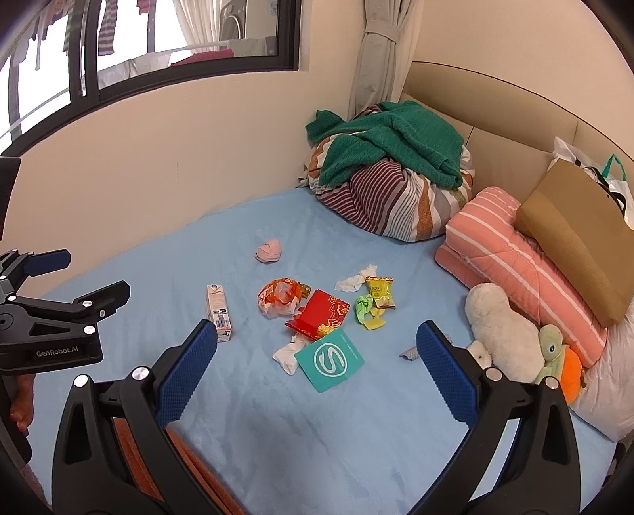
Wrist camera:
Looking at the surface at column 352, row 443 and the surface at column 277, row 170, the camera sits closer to the surface at column 352, row 443.
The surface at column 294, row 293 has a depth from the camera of 0.520 metres.
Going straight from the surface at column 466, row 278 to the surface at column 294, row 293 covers 0.465 metres.
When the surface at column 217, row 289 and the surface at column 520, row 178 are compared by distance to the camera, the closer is the surface at column 217, row 289.
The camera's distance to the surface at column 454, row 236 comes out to 0.545 metres.
